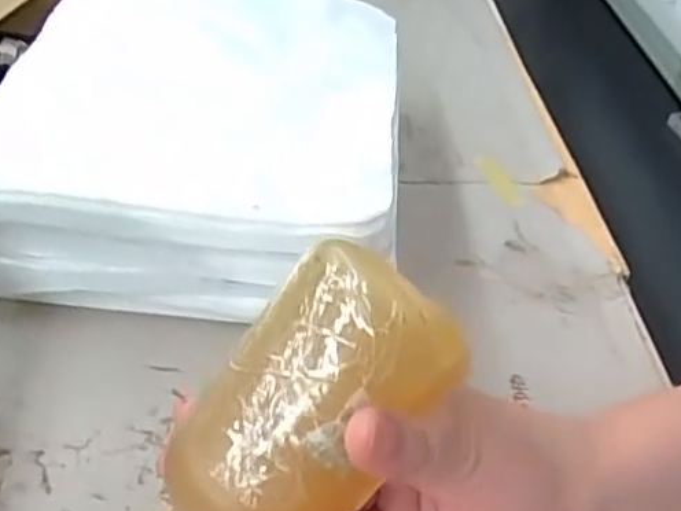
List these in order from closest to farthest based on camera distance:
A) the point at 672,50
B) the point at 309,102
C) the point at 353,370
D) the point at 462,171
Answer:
the point at 353,370, the point at 309,102, the point at 462,171, the point at 672,50

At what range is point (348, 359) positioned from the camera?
0.24 meters

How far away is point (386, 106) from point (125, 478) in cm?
22.8

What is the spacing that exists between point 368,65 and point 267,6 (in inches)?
3.41

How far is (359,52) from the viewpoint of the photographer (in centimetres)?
49.0

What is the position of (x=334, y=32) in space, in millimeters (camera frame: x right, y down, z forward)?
(-4, -136, 505)

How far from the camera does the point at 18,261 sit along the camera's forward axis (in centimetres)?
39.6

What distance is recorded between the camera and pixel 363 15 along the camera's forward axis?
51.8 cm

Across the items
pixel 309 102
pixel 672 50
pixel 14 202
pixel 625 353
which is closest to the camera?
pixel 14 202

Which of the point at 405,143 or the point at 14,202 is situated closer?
the point at 14,202

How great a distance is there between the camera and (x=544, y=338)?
16.78 inches

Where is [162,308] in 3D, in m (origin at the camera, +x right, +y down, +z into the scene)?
(-0.089, 0.027, 0.415)

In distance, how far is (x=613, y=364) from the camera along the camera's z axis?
16.28 inches

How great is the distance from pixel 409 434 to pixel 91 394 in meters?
0.20

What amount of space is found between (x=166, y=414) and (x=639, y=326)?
0.25 metres

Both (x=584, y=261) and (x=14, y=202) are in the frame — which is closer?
(x=14, y=202)

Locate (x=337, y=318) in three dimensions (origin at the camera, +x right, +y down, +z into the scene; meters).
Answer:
(-0.001, 0.018, 0.241)

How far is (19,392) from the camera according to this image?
382mm

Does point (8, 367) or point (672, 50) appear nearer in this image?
point (8, 367)

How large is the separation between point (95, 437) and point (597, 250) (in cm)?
29.1

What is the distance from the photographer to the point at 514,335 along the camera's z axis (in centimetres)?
42.6

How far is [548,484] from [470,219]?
0.24 meters

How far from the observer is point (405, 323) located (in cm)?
23.9
